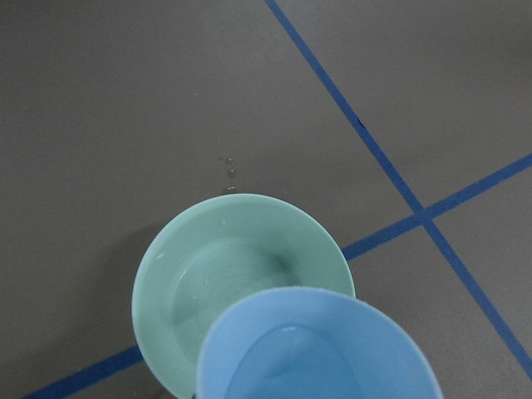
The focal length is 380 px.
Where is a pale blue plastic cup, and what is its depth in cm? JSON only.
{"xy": [298, 342], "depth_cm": 16.2}
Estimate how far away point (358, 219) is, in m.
0.29
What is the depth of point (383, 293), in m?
0.27
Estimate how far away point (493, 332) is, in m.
0.27
